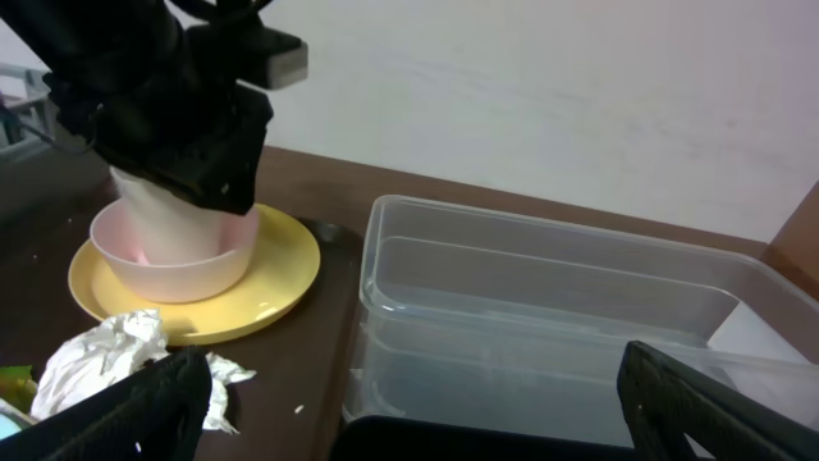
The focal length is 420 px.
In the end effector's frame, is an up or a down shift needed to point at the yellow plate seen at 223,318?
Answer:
Down
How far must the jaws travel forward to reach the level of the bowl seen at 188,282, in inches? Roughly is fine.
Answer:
7 inches
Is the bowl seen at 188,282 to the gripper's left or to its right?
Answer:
Left
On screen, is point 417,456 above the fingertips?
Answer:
No
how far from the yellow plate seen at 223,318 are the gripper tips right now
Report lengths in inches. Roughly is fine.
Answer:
10 inches
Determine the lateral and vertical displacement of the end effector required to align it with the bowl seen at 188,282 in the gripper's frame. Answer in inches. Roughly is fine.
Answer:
Left by 6 inches, down by 3 inches
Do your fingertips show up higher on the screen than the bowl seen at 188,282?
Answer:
No
